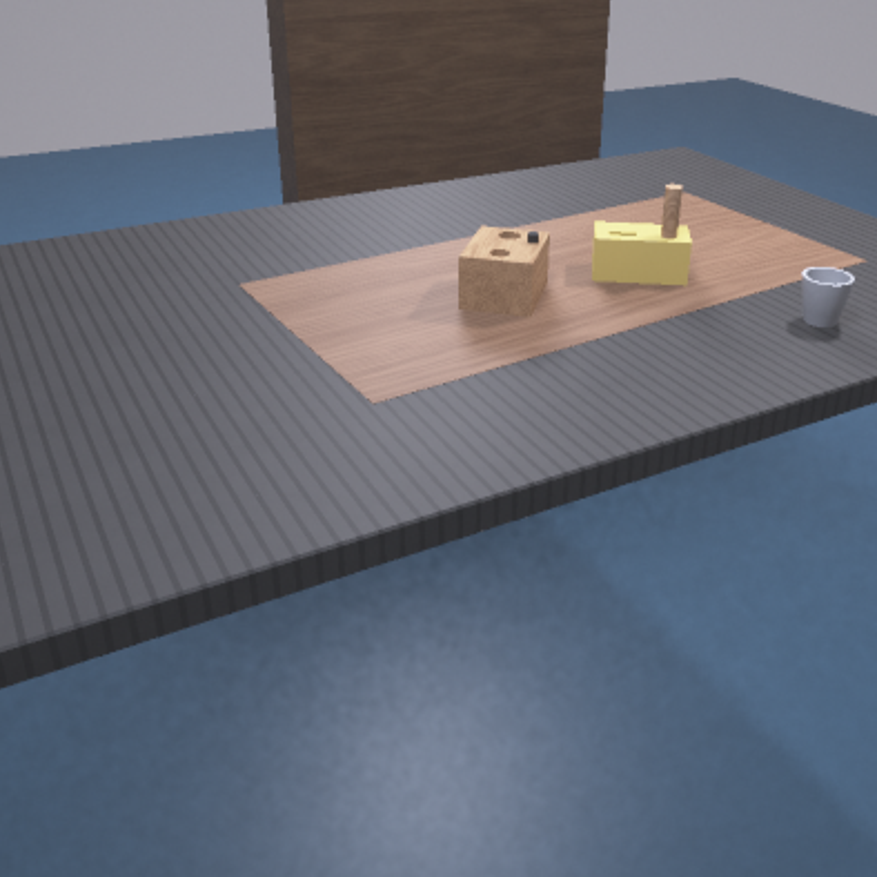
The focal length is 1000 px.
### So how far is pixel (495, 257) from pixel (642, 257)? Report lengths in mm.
175 millimeters

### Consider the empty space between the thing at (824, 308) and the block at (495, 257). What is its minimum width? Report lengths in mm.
254 millimeters

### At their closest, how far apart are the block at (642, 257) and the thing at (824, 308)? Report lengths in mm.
120 millimeters

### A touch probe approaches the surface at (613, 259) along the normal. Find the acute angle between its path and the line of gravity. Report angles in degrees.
90 degrees

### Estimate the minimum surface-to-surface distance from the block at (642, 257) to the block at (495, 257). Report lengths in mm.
48 millimeters

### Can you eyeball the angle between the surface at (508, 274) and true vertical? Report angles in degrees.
0 degrees

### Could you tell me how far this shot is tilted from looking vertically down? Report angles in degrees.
59 degrees

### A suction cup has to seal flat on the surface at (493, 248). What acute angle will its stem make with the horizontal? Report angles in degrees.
87 degrees

